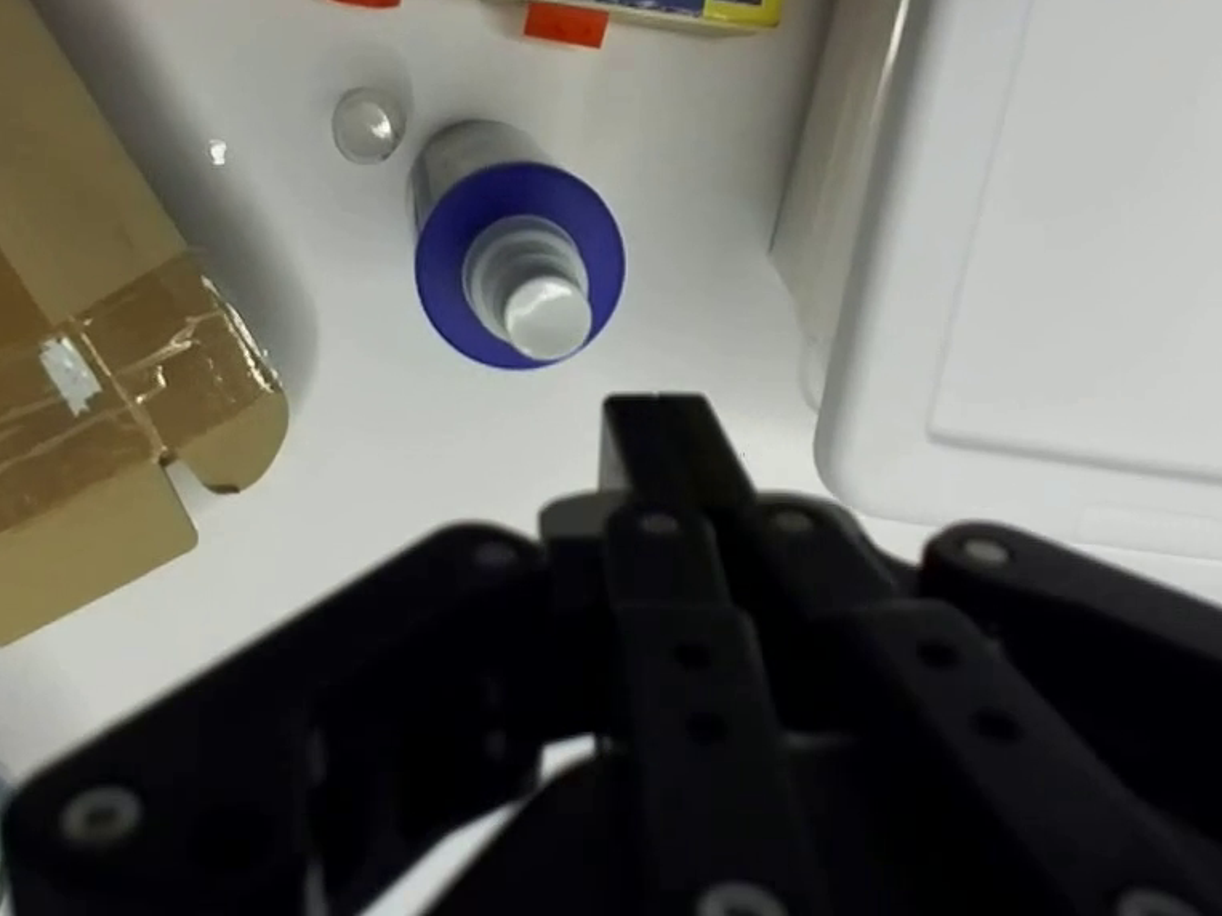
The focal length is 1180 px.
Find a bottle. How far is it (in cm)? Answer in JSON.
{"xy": [518, 237], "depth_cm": 25.9}
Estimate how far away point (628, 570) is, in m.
0.118
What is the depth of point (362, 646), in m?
0.105
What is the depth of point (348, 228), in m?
0.406
